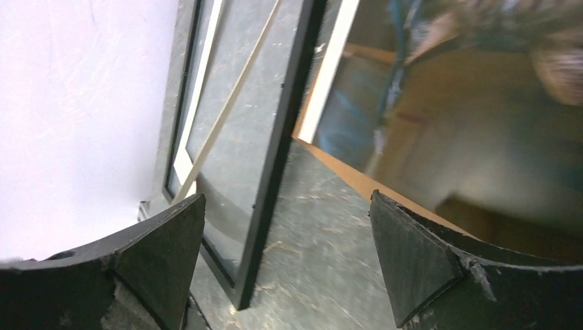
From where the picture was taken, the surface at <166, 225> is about 101mm away.
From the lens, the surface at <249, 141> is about 341mm away.
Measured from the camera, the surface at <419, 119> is 178mm away.
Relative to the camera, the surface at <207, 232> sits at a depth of 415mm.
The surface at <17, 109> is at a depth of 583mm.
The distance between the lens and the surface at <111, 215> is 731mm.
